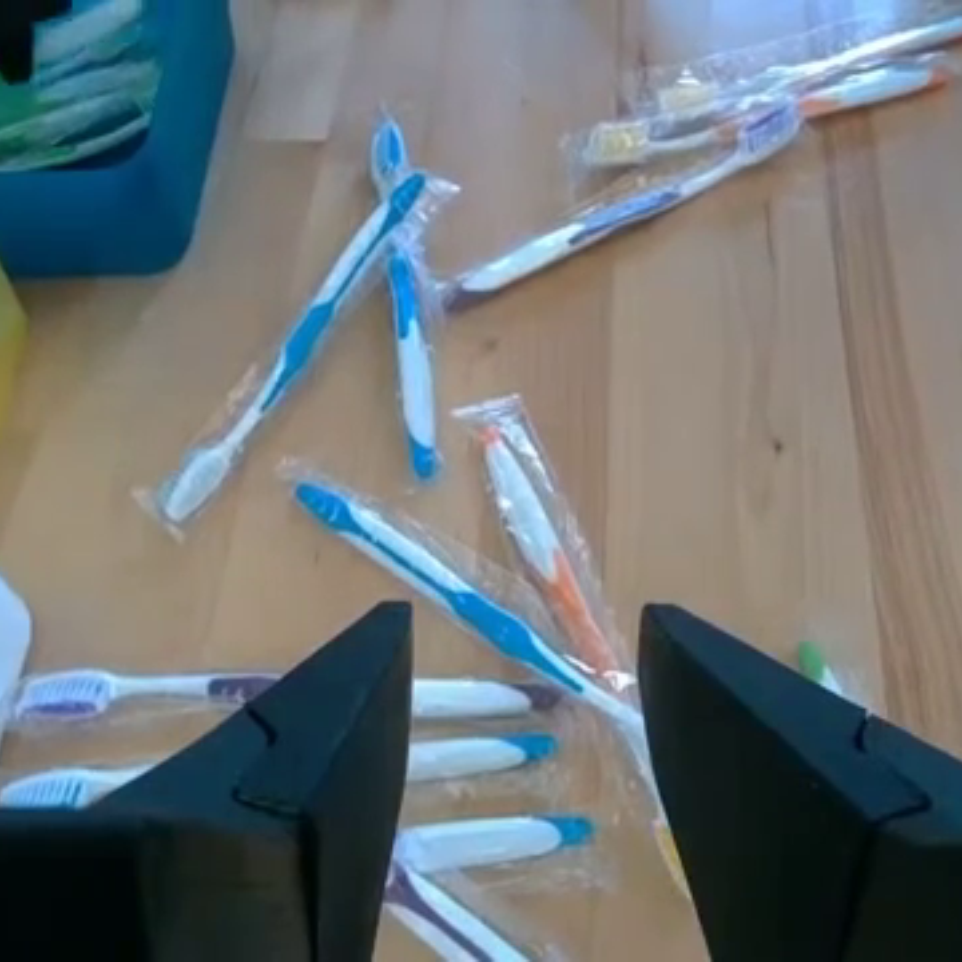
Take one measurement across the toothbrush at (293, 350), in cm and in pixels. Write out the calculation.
Physical size ≈ 18.7 cm
Edges: (167, 517), (426, 177)
Apparent size = √((426 - 167)² + (517 - 177)²) = 427 px
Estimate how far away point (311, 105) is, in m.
0.439
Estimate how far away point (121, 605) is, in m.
0.320
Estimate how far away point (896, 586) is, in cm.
30.3
